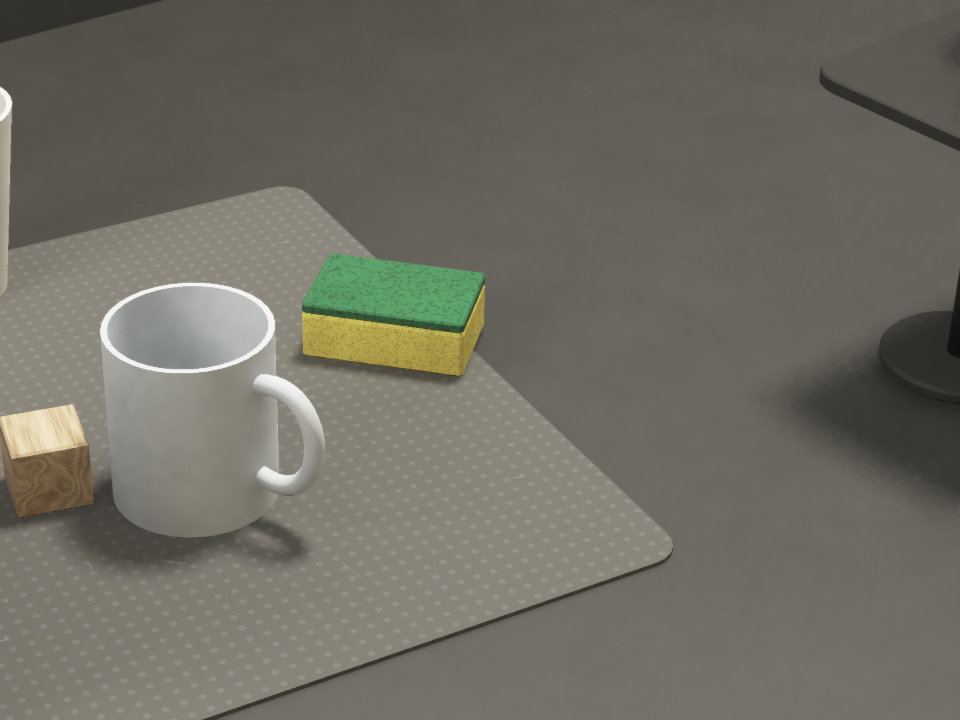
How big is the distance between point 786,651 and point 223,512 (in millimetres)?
279

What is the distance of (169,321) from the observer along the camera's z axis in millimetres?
1124

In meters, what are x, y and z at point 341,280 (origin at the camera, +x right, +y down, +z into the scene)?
(-0.076, -0.044, 1.245)

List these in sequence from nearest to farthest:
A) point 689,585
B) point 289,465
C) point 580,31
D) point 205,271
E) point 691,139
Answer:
point 689,585, point 289,465, point 205,271, point 691,139, point 580,31

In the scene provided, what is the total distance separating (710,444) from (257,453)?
24.5 cm

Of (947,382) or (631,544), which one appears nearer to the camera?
(631,544)

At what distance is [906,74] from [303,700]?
0.44 metres

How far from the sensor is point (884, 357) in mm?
1247

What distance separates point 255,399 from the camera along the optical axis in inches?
42.41

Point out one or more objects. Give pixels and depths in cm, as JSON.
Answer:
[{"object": "sponge", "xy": [393, 314], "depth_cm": 121.6}]

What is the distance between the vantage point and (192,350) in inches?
44.74

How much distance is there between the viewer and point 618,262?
4.407 feet

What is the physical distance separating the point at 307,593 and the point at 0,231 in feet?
1.08

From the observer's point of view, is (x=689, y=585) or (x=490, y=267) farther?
(x=490, y=267)

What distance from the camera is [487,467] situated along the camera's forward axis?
45.50 inches

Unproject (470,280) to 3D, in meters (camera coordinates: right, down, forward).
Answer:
(-0.005, -0.044, 1.248)

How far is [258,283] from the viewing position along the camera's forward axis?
130.8 cm

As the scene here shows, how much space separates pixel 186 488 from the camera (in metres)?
1.08
